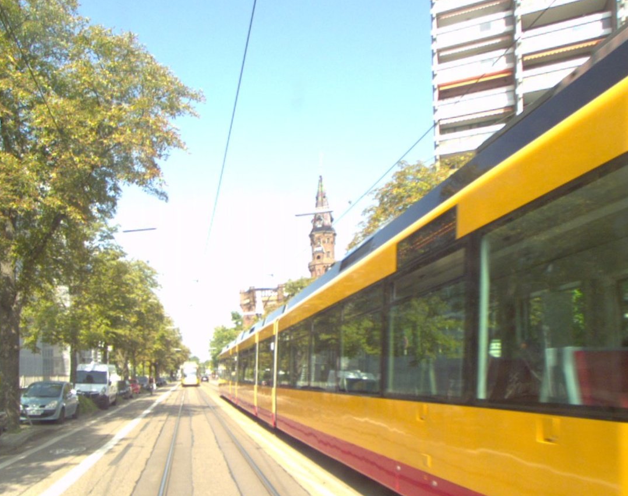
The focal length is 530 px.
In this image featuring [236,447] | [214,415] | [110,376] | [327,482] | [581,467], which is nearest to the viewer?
[581,467]

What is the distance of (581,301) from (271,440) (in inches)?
317

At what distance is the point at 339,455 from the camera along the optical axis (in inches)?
270

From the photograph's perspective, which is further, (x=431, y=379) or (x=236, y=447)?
(x=236, y=447)

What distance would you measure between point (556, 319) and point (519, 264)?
340 centimetres

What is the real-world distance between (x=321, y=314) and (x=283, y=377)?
372 centimetres

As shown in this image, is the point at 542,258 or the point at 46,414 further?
the point at 46,414

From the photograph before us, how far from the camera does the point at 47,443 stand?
12.7 metres

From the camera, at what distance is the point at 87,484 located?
7.32 m

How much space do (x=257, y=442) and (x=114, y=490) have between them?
18.1 ft

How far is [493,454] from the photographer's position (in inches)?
142

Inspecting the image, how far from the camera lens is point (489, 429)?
3.78 meters

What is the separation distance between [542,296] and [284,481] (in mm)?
4249

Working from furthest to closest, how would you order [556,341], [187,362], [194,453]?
[187,362]
[194,453]
[556,341]

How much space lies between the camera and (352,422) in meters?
6.49

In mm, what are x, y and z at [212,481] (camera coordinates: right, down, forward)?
(-1570, 3576, 7565)

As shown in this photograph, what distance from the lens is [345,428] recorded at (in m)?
6.86

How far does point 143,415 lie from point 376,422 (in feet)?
56.0

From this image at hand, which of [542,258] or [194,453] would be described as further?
[194,453]

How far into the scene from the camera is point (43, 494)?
667cm

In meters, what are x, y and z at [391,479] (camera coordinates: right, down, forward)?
(0.78, 2.33, 5.22)

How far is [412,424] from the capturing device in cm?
489

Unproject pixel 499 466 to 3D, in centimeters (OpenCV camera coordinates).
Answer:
(119, 142, 349)
